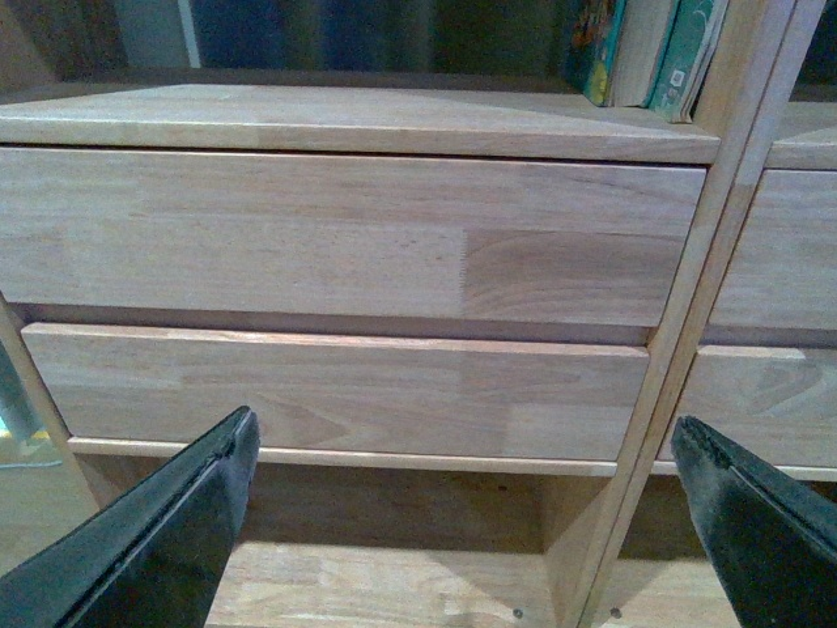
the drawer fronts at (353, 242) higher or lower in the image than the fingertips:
Higher.
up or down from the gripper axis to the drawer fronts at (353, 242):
Down.
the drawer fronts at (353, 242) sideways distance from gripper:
Left: 6 cm.
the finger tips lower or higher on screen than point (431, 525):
Higher.
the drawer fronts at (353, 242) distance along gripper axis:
30 cm.
